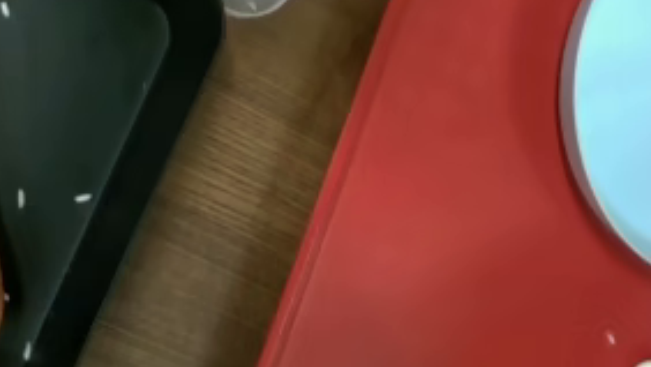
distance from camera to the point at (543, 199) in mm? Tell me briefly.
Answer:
Maybe 376 millimetres.
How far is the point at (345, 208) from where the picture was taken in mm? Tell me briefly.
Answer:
Depth: 332 millimetres.
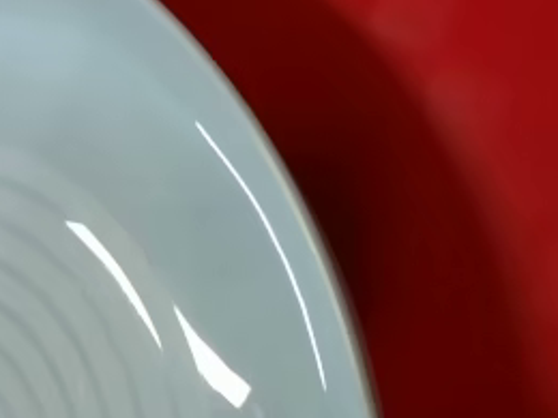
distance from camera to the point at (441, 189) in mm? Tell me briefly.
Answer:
Maybe 94 millimetres.
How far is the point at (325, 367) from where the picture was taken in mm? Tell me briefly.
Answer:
Depth: 97 millimetres.
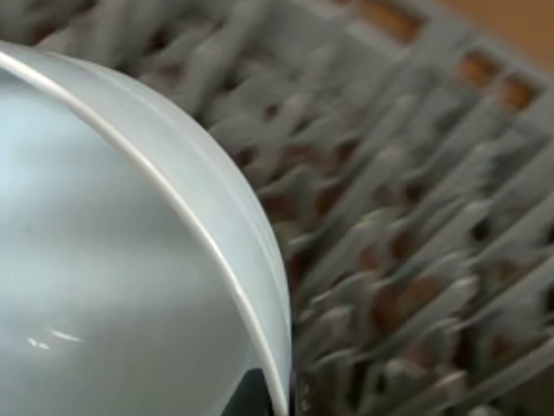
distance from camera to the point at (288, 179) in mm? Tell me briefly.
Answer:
Maybe 380 millimetres.
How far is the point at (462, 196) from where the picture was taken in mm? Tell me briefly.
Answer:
Depth: 416 millimetres.
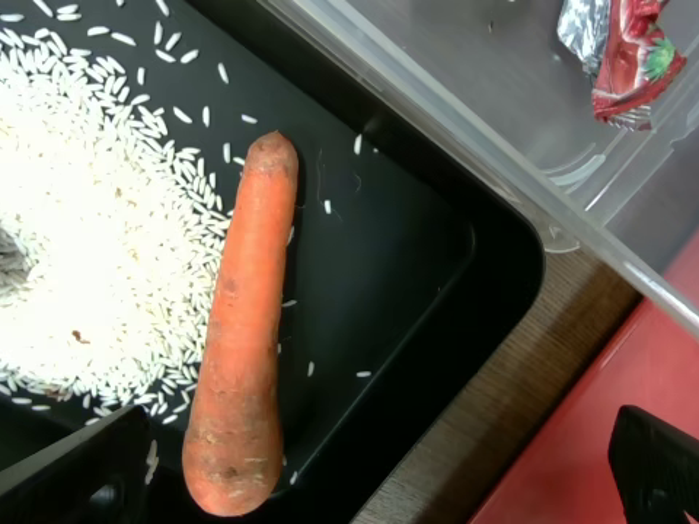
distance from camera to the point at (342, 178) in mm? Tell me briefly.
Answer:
Maybe 182 millimetres.
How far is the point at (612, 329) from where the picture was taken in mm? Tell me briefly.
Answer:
Depth: 225 millimetres.
